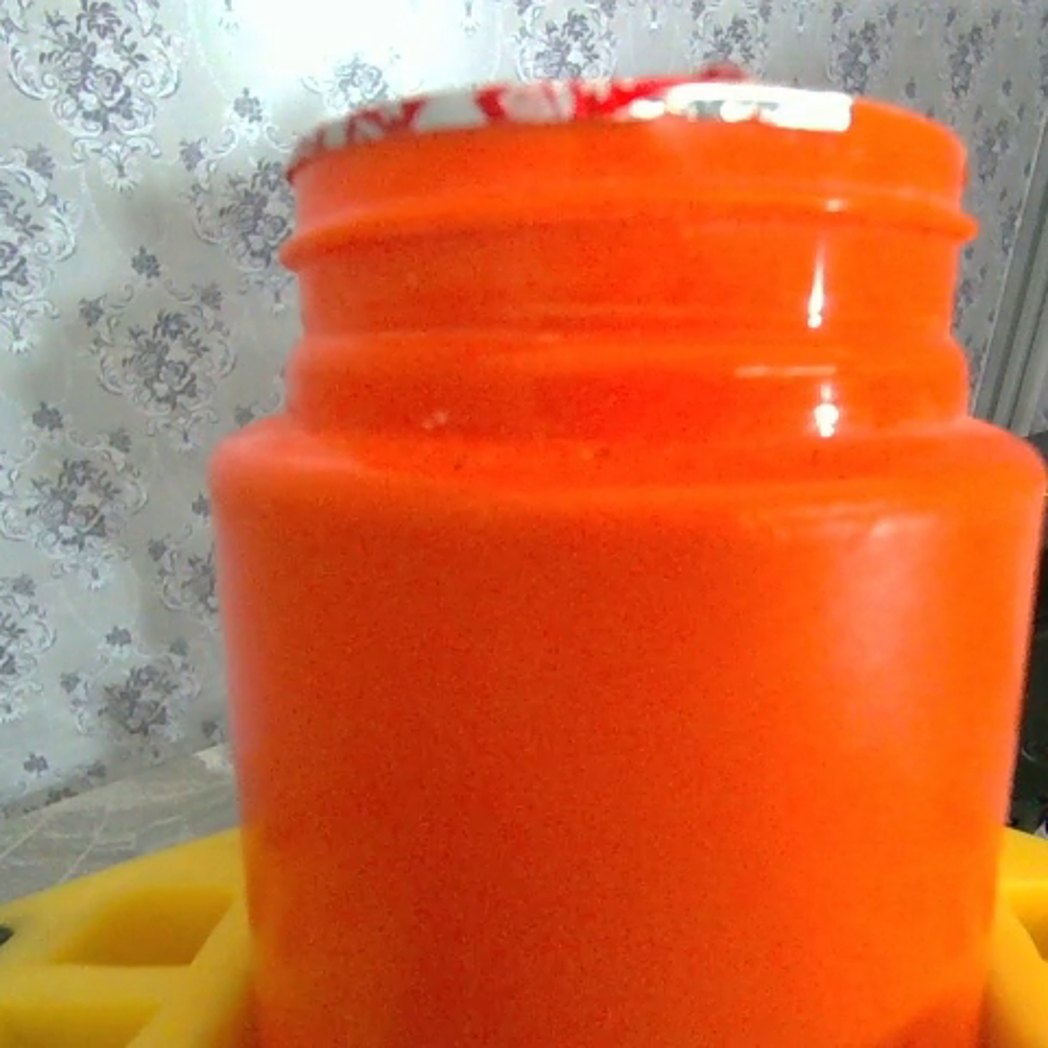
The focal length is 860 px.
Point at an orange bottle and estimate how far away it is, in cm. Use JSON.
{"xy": [627, 612], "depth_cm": 4.5}
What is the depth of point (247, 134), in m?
0.403
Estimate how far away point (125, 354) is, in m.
0.413
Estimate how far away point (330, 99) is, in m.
0.418
